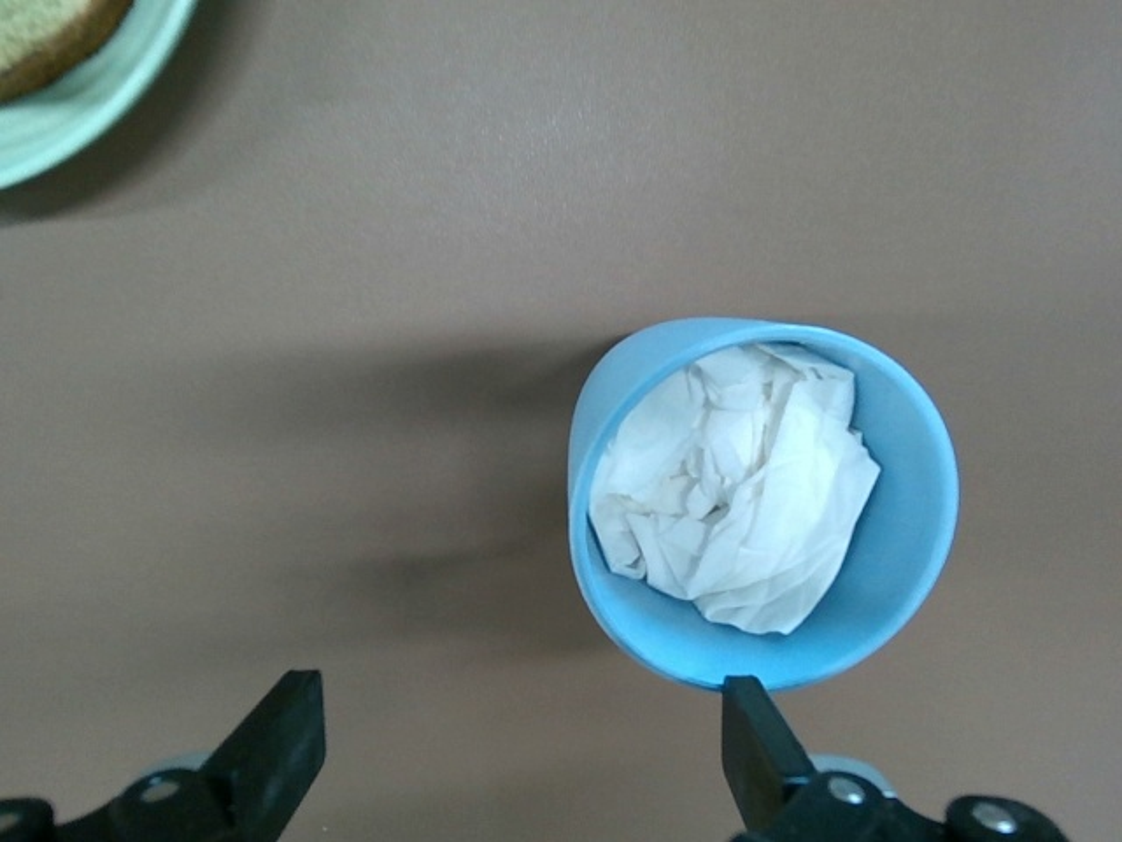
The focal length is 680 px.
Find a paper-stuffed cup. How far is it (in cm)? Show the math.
Location: (905, 527)
Opposite edges: (568, 503), (956, 503)
Size in the image = 956 − 568 = 388 px
Actual size ≈ 7.9 cm
Distance from the camera = focal length × actual size ÷ size in the image = 680 × 7.9 ÷ 388 = 13.8 cm
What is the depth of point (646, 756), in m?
0.27
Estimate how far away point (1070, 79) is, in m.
0.22
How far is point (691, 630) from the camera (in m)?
0.16
